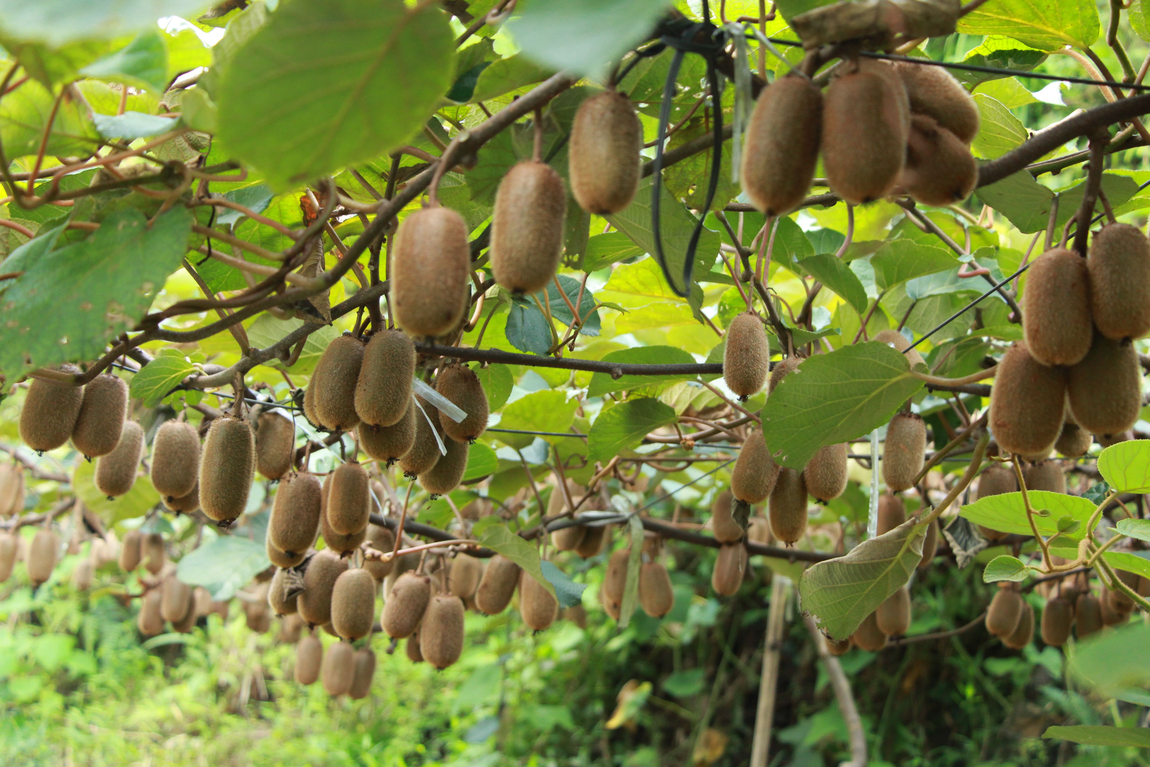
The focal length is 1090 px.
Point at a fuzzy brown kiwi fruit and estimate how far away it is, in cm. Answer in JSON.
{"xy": [782, 145], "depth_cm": 49.7}
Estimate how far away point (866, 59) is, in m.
0.519
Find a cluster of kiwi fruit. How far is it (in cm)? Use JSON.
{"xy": [863, 136], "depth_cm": 48.7}
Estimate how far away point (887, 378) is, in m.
0.723
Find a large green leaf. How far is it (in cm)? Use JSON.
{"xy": [835, 400], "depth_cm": 72.9}
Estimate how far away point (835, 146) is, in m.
0.493
